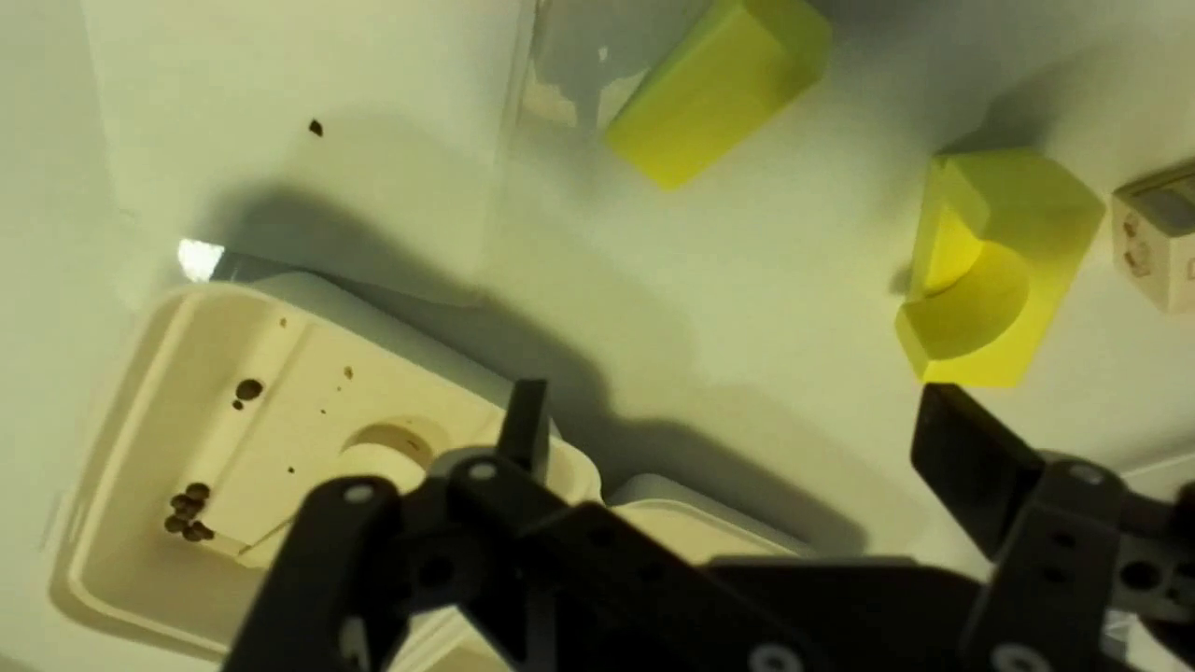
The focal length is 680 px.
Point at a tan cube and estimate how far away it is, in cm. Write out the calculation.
Pixel: (1154, 246)
Opposite edges: (1152, 174), (1152, 302)
Size in pixels = 302 − 174 = 128 px
Real size ≈ 4.0 cm
Distance = focal length × real size ÷ size in pixels = 680 × 4.0 ÷ 128 = 21.2 cm
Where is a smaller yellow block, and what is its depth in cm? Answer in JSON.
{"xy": [714, 93], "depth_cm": 18.0}
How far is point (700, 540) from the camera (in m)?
0.325
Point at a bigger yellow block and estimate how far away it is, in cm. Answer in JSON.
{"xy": [1008, 267], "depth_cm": 19.3}
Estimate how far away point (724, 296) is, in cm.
24.5
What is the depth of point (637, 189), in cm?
22.0
